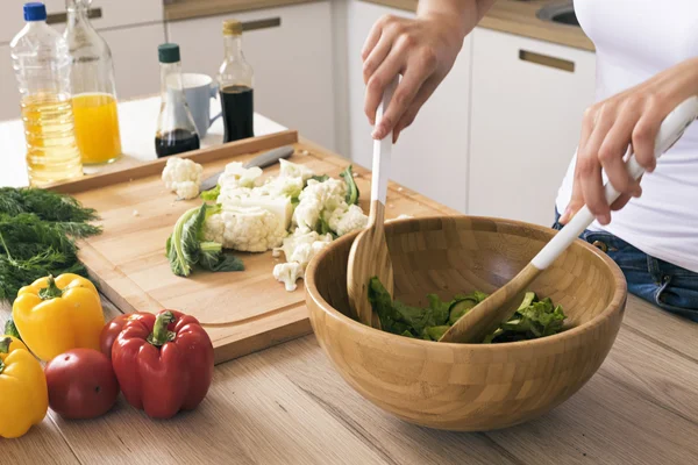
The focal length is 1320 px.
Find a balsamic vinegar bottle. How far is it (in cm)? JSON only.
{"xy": [236, 86], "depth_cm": 200.6}
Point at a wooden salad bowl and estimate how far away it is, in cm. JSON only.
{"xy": [470, 365], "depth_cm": 110.4}
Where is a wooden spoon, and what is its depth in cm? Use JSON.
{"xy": [372, 235], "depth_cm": 130.5}
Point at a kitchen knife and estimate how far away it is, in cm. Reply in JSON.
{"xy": [253, 163], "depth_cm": 185.8}
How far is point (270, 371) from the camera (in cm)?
134.0
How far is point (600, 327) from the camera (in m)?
1.135
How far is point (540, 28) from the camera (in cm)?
264.0
